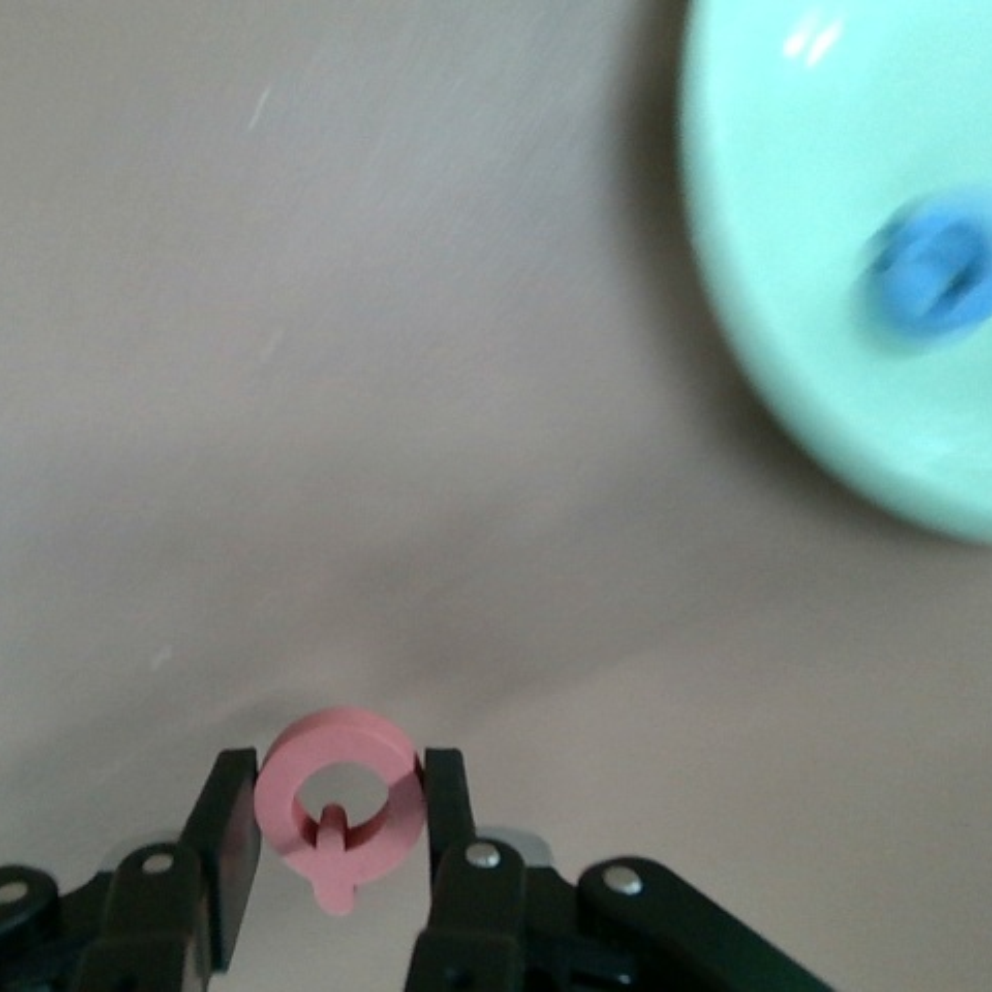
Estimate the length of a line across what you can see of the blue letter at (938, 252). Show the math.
Real size ≈ 3.4 cm
Edges: (922, 198), (963, 330)
Size in pixels = √((963 − 922)² + (330 − 198)²) = 138 px
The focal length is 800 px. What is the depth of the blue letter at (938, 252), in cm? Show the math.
Distance = focal length × real size ÷ size in pixels = 800 × 3.4 ÷ 138 = 19.7 cm
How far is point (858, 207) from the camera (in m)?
0.190
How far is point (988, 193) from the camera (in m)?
0.193
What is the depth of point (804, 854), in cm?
22.4
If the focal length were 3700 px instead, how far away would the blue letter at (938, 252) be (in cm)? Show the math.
Distance = focal length × real size ÷ size in pixels = 3700 × 3.4 ÷ 138 = 91.2 cm
